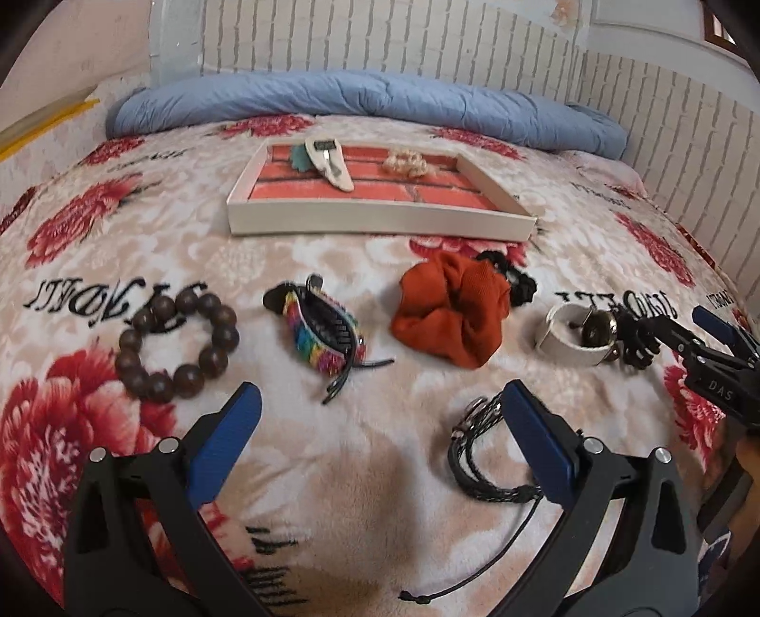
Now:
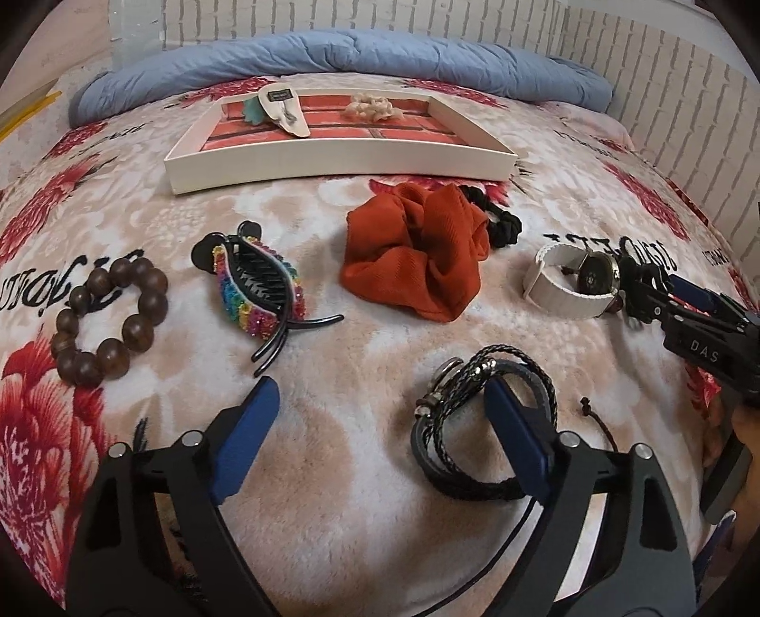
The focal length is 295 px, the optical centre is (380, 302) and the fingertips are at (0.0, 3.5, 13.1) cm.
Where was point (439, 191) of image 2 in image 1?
[473, 263]
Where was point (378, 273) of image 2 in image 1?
[424, 328]
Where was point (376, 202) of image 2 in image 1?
[422, 269]
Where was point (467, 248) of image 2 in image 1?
[494, 312]
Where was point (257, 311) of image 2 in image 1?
[329, 352]
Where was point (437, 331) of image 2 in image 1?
[467, 375]
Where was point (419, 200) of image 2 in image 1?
[455, 267]
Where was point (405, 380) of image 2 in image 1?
[441, 412]
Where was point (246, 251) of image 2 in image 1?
[314, 300]
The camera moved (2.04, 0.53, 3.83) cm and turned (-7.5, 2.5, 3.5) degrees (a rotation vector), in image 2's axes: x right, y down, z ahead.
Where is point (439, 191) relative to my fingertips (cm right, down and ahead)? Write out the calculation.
Same point in image 1: (473, 263)
Lens distortion: too large to triangulate
Depth by eye ≈ 13.1 cm
Right of the camera ≈ 2.8 cm
Down from the camera ≈ -5.3 cm
Offset = (right, down, depth) − fingertips = (2.8, -5.3, 13.1) − (0.0, 3.5, 13.1) = (2.8, -8.8, 0.0) cm
Would closing now pinch that exact spot? no
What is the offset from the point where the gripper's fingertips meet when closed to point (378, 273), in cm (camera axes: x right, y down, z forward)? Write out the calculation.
Same point in image 1: (424, 328)
Lens distortion: small
Corrected for the turn = (424, 328) rotated by (7.5, -2.5, -3.5) degrees = (411, 287)
Disparity in x = 411 − 378 = 33 px
Pixels from centre = 411 − 380 = 31 px
Depth = (focal length × move right − pixels from centre × move ahead) ÷ disparity = (295 × 2.04 − 31 × 3.83) ÷ 33 = (601.8 − 118.73) ÷ 33 = 483.07 ÷ 33 = 14.6 cm
Right of the camera = (x − centre x) × depth ÷ focal length = (378 − 380) × 14.6 ÷ 295 = -0.1 cm
Down from the camera = (y − centre y) × depth ÷ focal length = (273 − 302) × 14.6 ÷ 295 = -1.4 cm
Offset = (right, down, depth) − fingertips = (-0.1, -1.4, 14.6) − (0.0, 3.5, 13.1) = (-0.1, -4.9, 1.5) cm
Would closing now pinch that exact spot? no
